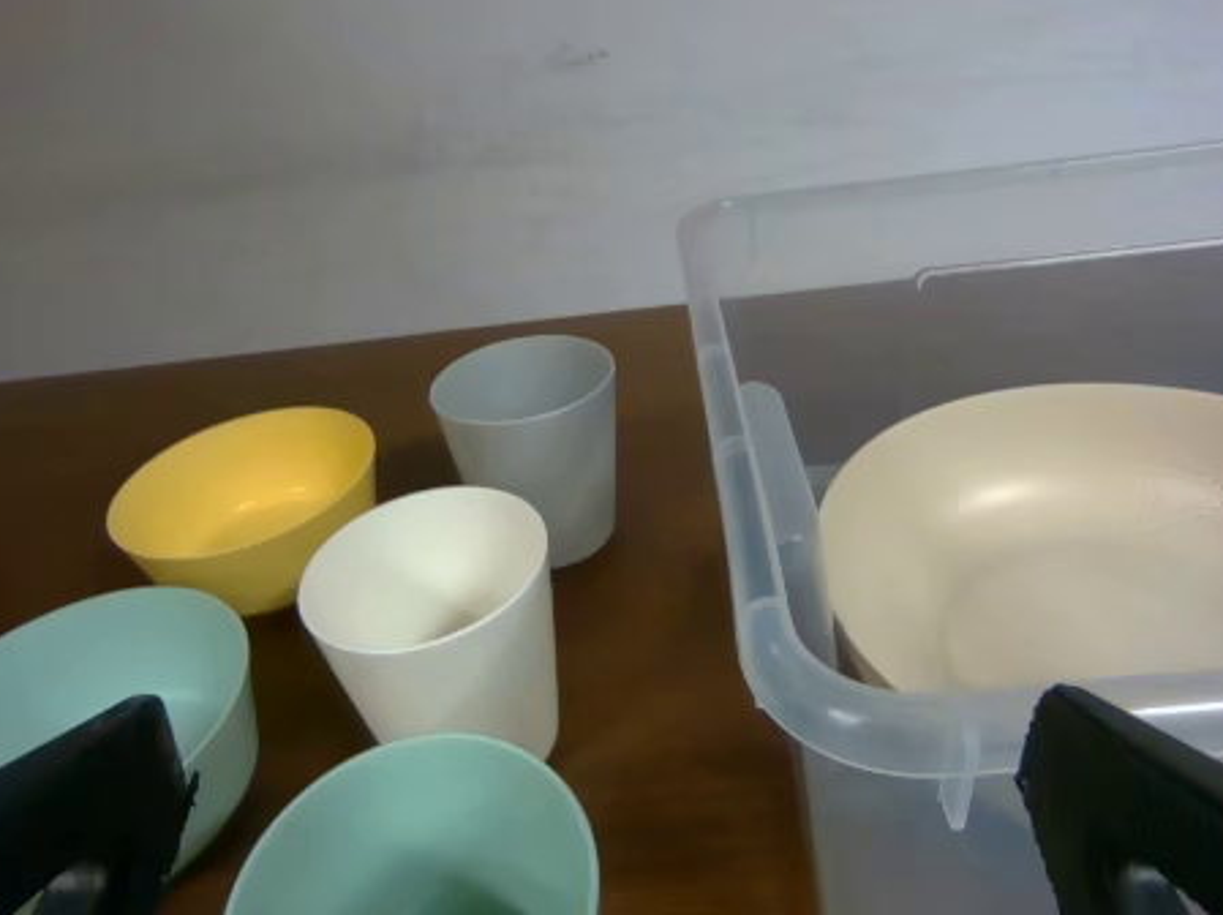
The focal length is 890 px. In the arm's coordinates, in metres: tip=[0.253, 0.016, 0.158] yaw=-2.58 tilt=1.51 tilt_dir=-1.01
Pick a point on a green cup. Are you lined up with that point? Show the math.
Green cup: at (437, 829)
Spot straight below the gripper: below the image
Error right in the image: about -0.055 m
Error up in the image: about 0.072 m
Image right, in the arm's axes = (cos(yaw), sin(yaw)) = (cos(-2.58), sin(-2.58)) = (-0.846, -0.533)
Image up, in the arm's axes = (-sin(yaw), cos(yaw)) = (0.533, -0.846)
Move = error right * image right + error up * image up = -0.055 * (-0.846, -0.533) + 0.072 * (0.533, -0.846) = (0.085, -0.032) m
Goal = tip + move = (0.253, 0.016) + (0.085, -0.032) = (0.338, -0.016) m
Distance to move = sqrt(0.085^2 + (-0.032)^2) = 0.091 m
Lined up (within 0.02 m)? 0.091 >= 0.02, so no
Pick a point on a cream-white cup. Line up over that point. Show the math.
Cream-white cup: at (426, 584)
Spot straight below the gripper: below the image
Error right in the image: about -0.079 m
Error up in the image: about 0.175 m
Image right, in the arm's axes = (cos(yaw), sin(yaw)) = (cos(-2.58), sin(-2.58)) = (-0.846, -0.533)
Image up, in the arm's axes = (-sin(yaw), cos(yaw)) = (0.533, -0.846)
Move = error right * image right + error up * image up = -0.079 * (-0.846, -0.533) + 0.175 * (0.533, -0.846) = (0.160, -0.106) m
Goal = tip + move = (0.253, 0.016) + (0.160, -0.106) = (0.413, -0.090) m
Distance to move = sqrt(0.160^2 + (-0.106)^2) = 0.192 m
Lined up to begin with (within 0.02 m)? 0.192 >= 0.02, so no
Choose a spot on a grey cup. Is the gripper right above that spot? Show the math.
Grey cup: at (546, 461)
Spot straight below the gripper: below the image
Error right in the image: about -0.039 m
Error up in the image: about 0.230 m
Image right, in the arm's axes = (cos(yaw), sin(yaw)) = (cos(-2.58), sin(-2.58)) = (-0.846, -0.533)
Image up, in the arm's axes = (-sin(yaw), cos(yaw)) = (0.533, -0.846)
Move = error right * image right + error up * image up = -0.039 * (-0.846, -0.533) + 0.230 * (0.533, -0.846) = (0.156, -0.174) m
Goal = tip + move = (0.253, 0.016) + (0.156, -0.174) = (0.409, -0.158) m
Distance to move = sqrt(0.156^2 + (-0.174)^2) = 0.234 m
Lined up (within 0.02 m)? 0.234 >= 0.02, so no
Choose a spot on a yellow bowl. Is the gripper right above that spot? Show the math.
Yellow bowl: at (224, 510)
Spot straight below the gripper: below the image
Error right in the image: about -0.215 m
Error up in the image: about 0.298 m
Image right, in the arm's axes = (cos(yaw), sin(yaw)) = (cos(-2.58), sin(-2.58)) = (-0.846, -0.533)
Image up, in the arm's axes = (-sin(yaw), cos(yaw)) = (0.533, -0.846)
Move = error right * image right + error up * image up = -0.215 * (-0.846, -0.533) + 0.298 * (0.533, -0.846) = (0.341, -0.138) m
Goal = tip + move = (0.253, 0.016) + (0.341, -0.138) = (0.594, -0.122) m
Distance to move = sqrt(0.341^2 + (-0.138)^2) = 0.368 m
Lined up (within 0.02 m)? 0.368 >= 0.02, so no
